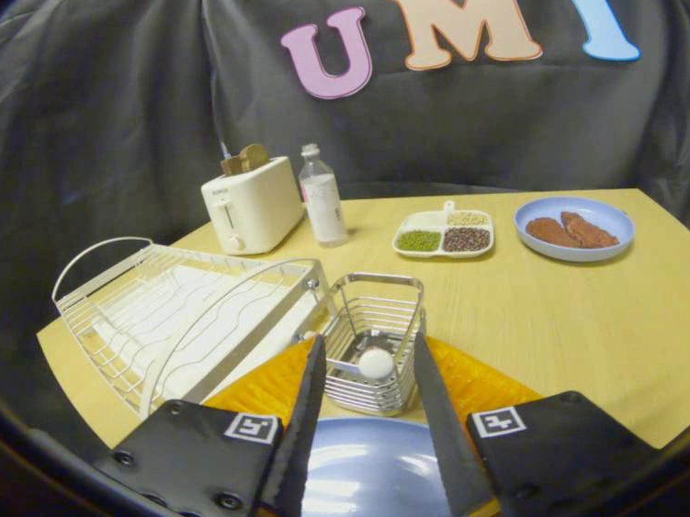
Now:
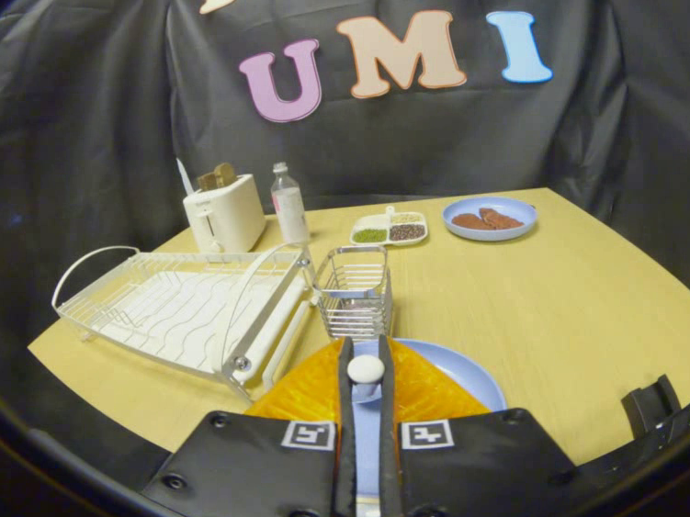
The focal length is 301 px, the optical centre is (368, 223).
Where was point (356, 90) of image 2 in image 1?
[412, 61]
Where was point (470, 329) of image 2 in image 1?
hidden
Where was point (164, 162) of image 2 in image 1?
[204, 142]
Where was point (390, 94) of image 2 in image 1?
[452, 66]
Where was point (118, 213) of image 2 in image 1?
[149, 197]
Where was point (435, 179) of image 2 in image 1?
[506, 169]
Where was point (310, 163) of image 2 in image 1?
[362, 145]
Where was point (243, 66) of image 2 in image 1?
[284, 40]
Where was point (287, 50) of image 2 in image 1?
[330, 20]
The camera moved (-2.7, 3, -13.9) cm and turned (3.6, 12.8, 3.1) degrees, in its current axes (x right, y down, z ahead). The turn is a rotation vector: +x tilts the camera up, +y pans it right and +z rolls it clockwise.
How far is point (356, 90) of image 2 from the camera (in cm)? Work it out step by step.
In image 1: (412, 61)
Lens distortion: too large to triangulate
Depth ≈ 85.6 cm
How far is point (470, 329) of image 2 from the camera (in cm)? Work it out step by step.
In image 1: hidden, so can't triangulate
Depth ≈ 33.3 cm
